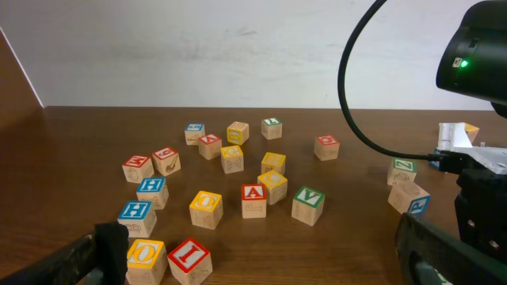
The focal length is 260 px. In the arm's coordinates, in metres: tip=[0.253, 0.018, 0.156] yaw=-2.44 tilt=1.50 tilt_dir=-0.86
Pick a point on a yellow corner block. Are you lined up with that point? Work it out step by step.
Yellow corner block: at (145, 249)
Where the gripper would land if lowered vertically: below the picture
Error right in the picture ≈ -0.105 m
Error up in the picture ≈ 0.096 m
Picture right, in the arm's axes = (cos(yaw), sin(yaw)) = (cos(-2.44), sin(-2.44)) = (-0.764, -0.645)
Picture up, in the arm's axes = (-sin(yaw), cos(yaw)) = (0.645, -0.764)
Move = error right × picture right + error up × picture up = -0.105 × (-0.764, -0.645) + 0.096 × (0.645, -0.764) = (0.142, -0.006) m
Goal = tip + move = (0.253, 0.018) + (0.142, -0.006) = (0.395, 0.012) m
Length of the move = √(0.142² + (-0.006)²) = 0.142 m
Lined up (within 0.02 m)? 0.142 ≥ 0.02, so no
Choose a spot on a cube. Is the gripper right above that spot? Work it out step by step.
Cube: at (138, 217)
Where the gripper would land if lowered vertically: below the picture
Error right in the picture ≈ -0.128 m
Error up in the picture ≈ 0.138 m
Picture right, in the arm's axes = (cos(yaw), sin(yaw)) = (cos(-2.44), sin(-2.44)) = (-0.764, -0.645)
Picture up, in the arm's axes = (-sin(yaw), cos(yaw)) = (0.645, -0.764)
Move = error right × picture right + error up × picture up = -0.128 × (-0.764, -0.645) + 0.138 × (0.645, -0.764) = (0.187, -0.023) m
Goal = tip + move = (0.253, 0.018) + (0.187, -0.023) = (0.440, -0.005) m
Length of the move = √(0.187² + (-0.023)²) = 0.188 m
Lined up (within 0.02 m)? 0.188 ≥ 0.02, so no
